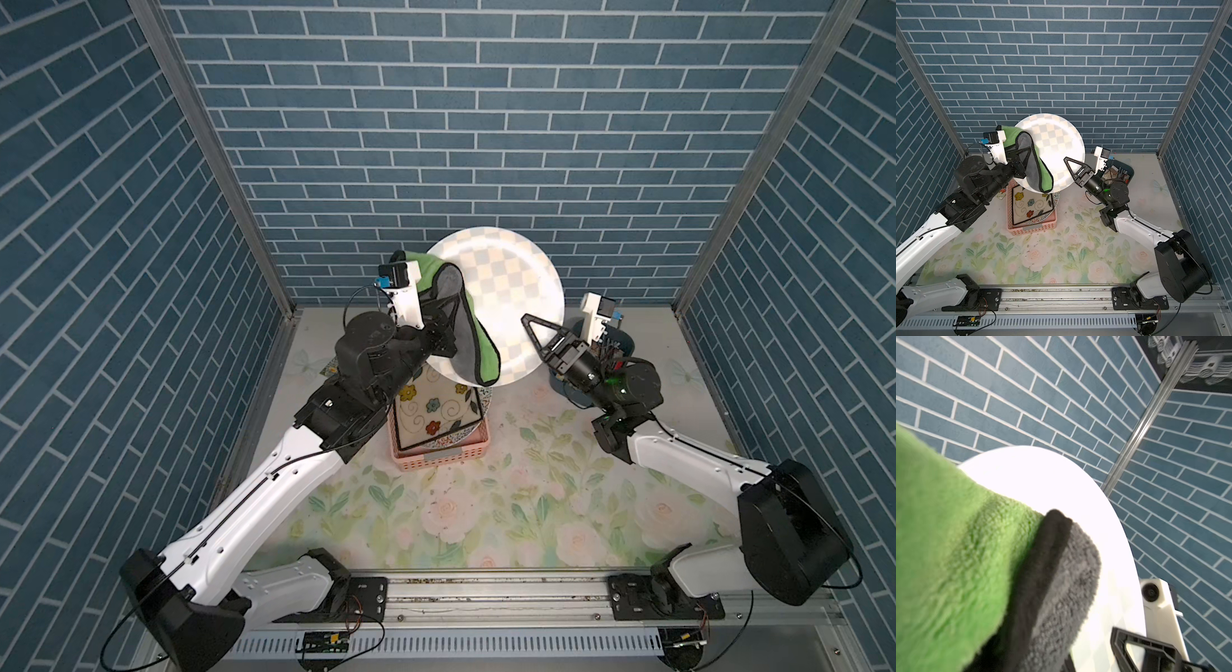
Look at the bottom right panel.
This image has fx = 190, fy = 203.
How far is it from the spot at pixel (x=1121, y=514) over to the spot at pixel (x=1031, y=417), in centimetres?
49.5

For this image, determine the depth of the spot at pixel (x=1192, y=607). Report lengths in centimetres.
62.1

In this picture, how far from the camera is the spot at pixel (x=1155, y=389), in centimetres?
74.9

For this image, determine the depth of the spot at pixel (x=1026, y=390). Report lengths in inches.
17.8

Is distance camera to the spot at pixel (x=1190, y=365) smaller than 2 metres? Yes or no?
yes

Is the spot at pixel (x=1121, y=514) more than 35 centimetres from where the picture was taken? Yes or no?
yes

